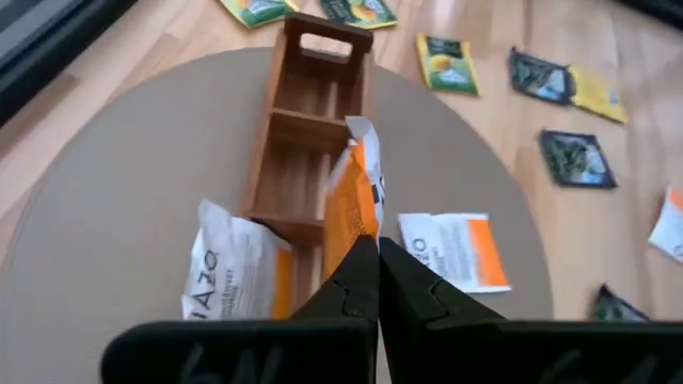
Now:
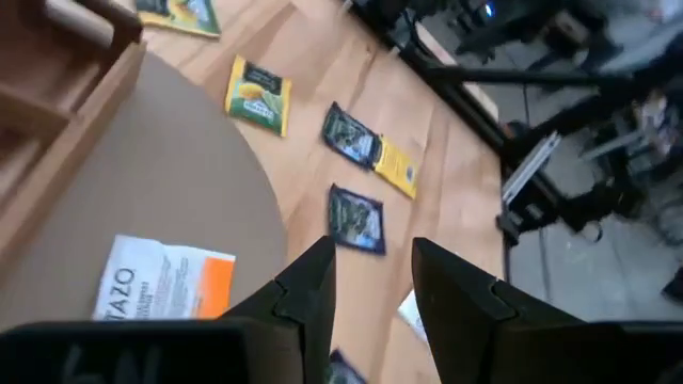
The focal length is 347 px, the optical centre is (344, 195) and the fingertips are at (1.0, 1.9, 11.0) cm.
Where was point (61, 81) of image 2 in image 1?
[318, 105]
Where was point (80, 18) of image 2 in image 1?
[323, 49]
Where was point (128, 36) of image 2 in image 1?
[362, 49]
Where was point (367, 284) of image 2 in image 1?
[609, 220]
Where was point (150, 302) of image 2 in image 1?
[444, 263]
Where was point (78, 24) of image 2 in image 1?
[323, 53]
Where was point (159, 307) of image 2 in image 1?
[452, 265]
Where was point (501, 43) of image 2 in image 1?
out of view
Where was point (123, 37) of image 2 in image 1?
[358, 51]
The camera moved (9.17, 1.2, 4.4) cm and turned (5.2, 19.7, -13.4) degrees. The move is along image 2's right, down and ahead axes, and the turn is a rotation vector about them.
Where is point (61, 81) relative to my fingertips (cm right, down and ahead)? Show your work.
Same point in image 1: (318, 105)
Lens distortion: small
Without the rotation = (318, 105) rotated by (-5.2, -19.7, 13.4) degrees = (213, 114)
Disparity in x = 213 - 61 = 152 px
Pixels from centre = 213 - 344 = -131 px
Depth = (focal length · move right - pixels from centre · move ahead) / disparity = (347 · 9.17 - (-131) · 4.4) / 152 = (3181.99 - (-576.4)) / 152 = 3758.39 / 152 = 24.7 cm
Right of the camera ≈ -20.4 cm
Down from the camera ≈ -8.2 cm
Offset = (right, down, depth) - fingertips = (-20.4, -8.2, 24.7) - (1.0, 1.9, 11.0) = (-21.4, -10.1, 13.7) cm
Would closing now pinch that exact spot? no
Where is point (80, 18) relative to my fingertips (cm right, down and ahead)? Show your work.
Same point in image 1: (323, 49)
Lens distortion: small
Without the rotation = (323, 49) rotated by (-5.2, -19.7, 13.4) degrees = (233, 61)
Disparity in x = 233 - 80 = 153 px
Pixels from centre = 233 - 344 = -111 px
Depth = (focal length · move right - pixels from centre · move ahead) / disparity = (347 · 9.17 - (-111) · 4.4) / 153 = (3181.99 - (-488.4)) / 153 = 3670.39 / 153 = 24.0 cm
Right of the camera ≈ -18.5 cm
Down from the camera ≈ -12.4 cm
Offset = (right, down, depth) - fingertips = (-18.5, -12.4, 24.0) - (1.0, 1.9, 11.0) = (-19.5, -14.3, 13.0) cm
Would closing now pinch that exact spot? no
